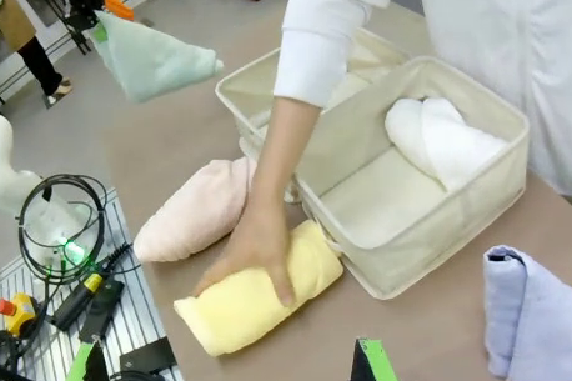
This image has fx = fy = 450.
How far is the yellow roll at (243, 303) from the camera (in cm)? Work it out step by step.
True size ~ 20.8 cm
Endpoints: (194, 334), (331, 250)
Size in the image = sqrt((331 - 194)**2 + (334 - 250)**2) = 161 px
Depth = focal length * true size / size in the image = 450 * 20.8 / 161 = 58.1 cm
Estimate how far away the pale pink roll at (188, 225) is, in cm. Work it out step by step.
True size ~ 22.5 cm
Endpoints: (153, 261), (253, 161)
Size in the image = sqrt((253 - 153)**2 + (261 - 161)**2) = 141 px
Depth = focal length * true size / size in the image = 450 * 22.5 / 141 = 71.8 cm
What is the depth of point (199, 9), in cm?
349.0
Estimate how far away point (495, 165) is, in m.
0.468
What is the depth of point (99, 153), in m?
2.806
